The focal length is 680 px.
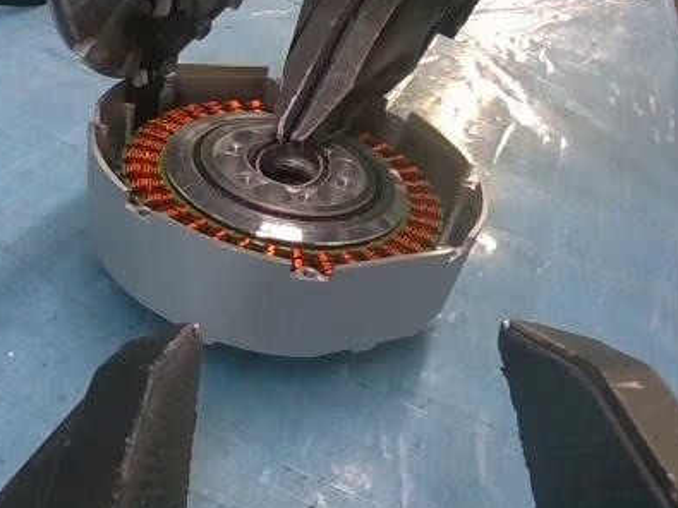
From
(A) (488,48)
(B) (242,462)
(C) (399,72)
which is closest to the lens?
(B) (242,462)

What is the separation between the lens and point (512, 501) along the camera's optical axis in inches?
5.42

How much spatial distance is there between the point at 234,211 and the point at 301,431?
1.87 inches

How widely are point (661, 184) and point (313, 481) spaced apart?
203 mm

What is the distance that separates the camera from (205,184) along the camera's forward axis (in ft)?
0.472

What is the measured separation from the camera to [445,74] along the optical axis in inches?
12.15

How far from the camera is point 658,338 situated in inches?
7.54

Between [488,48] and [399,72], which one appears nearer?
[399,72]

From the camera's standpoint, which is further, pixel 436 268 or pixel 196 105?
pixel 196 105

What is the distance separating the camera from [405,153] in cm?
18.5

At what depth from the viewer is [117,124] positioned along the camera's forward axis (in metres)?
0.157

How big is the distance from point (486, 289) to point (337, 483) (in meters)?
0.081

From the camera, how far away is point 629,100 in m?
0.335

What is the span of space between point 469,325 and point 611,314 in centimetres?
4.7

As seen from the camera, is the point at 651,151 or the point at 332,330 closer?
the point at 332,330

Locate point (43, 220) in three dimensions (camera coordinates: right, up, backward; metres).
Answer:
(-0.077, 0.009, -0.171)

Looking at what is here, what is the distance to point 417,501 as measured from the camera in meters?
0.132

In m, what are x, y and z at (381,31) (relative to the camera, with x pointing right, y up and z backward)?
(0.010, 0.051, -0.160)

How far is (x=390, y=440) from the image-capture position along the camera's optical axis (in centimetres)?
14.2

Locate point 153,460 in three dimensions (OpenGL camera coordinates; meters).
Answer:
(-0.020, -0.023, -0.071)

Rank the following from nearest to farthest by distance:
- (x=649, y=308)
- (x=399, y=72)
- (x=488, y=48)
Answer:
(x=399, y=72)
(x=649, y=308)
(x=488, y=48)

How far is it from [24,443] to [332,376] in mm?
66

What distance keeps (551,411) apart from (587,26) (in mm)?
380
